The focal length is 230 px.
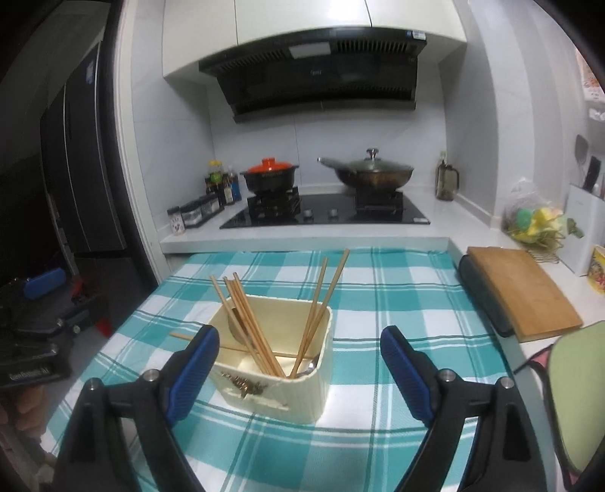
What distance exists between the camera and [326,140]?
40.47 inches

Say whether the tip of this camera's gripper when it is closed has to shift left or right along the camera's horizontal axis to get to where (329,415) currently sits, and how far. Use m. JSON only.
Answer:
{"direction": "right", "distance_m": 0.042}

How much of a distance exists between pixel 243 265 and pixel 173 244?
1.118 feet

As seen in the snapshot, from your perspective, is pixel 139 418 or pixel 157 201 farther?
pixel 157 201

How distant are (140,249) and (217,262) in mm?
366

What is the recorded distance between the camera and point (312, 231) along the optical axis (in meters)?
0.70

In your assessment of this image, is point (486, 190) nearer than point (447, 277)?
No

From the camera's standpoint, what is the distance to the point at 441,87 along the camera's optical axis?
73.9 cm

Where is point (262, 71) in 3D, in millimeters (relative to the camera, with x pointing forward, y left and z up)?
(728, 152, 803)

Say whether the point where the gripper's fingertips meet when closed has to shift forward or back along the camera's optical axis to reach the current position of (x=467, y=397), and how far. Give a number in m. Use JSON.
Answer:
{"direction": "back", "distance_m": 0.075}

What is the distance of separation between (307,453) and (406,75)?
1.19 metres

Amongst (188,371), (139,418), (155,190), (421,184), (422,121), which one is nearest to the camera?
(139,418)

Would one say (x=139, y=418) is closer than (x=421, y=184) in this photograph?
Yes

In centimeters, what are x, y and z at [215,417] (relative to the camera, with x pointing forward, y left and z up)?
(27.1, 12.3, -22.9)

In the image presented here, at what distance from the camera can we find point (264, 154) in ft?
3.67

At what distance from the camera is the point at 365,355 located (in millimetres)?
352

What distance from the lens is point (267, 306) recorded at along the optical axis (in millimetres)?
330

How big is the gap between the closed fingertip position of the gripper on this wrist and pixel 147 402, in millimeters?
91

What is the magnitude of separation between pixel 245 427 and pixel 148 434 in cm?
28.2

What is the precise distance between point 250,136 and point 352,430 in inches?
49.51

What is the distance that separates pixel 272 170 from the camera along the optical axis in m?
0.83

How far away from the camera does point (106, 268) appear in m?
0.90

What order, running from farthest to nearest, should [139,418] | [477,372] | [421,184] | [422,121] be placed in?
[421,184]
[422,121]
[477,372]
[139,418]

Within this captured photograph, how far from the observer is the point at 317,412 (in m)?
0.25

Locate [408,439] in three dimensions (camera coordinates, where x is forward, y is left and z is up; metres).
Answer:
(0.209, -0.143, -0.230)

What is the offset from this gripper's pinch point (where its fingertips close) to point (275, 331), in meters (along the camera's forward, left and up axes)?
(0.220, 0.038, -0.071)

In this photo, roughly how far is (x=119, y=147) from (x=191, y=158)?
0.42 meters
